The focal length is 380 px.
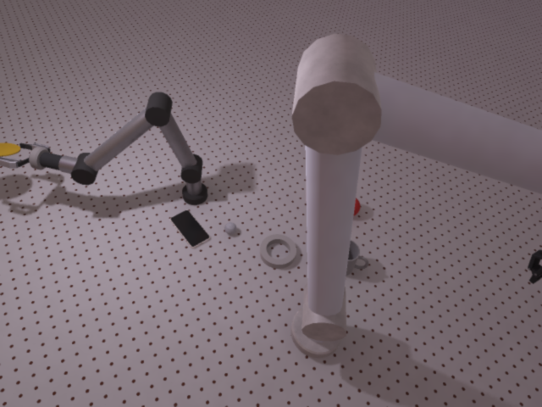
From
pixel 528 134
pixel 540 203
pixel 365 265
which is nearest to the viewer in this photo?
pixel 528 134

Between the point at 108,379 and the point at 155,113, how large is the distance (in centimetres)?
69.0

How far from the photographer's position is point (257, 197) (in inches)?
53.66

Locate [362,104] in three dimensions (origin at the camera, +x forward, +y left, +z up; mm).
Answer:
(436, -105, 113)

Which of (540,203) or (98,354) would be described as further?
(540,203)

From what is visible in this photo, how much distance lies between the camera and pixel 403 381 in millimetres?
981

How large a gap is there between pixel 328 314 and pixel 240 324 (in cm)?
29.3

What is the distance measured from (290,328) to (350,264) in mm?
255

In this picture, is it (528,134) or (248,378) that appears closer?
(528,134)

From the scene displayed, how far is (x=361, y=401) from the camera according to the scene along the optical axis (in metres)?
0.944

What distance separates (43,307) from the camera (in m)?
1.047

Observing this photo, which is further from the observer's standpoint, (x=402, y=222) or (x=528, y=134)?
(x=402, y=222)

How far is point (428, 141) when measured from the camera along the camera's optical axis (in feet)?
1.586

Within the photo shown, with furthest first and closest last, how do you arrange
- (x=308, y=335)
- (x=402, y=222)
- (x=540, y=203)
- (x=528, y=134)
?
(x=540, y=203) > (x=402, y=222) > (x=308, y=335) > (x=528, y=134)

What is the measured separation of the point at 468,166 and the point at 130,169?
1.201 m

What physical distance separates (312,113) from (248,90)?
4.694 feet

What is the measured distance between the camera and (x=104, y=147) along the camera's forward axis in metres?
1.087

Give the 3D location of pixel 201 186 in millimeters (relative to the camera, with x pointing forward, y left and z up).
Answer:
(1336, 242, 61)

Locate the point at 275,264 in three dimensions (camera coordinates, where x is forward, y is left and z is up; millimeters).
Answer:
(1159, -14, -184)

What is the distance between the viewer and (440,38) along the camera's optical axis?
2.309m

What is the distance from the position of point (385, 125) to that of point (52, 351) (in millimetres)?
983

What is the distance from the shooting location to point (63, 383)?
0.926 meters

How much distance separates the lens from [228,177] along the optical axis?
1420mm
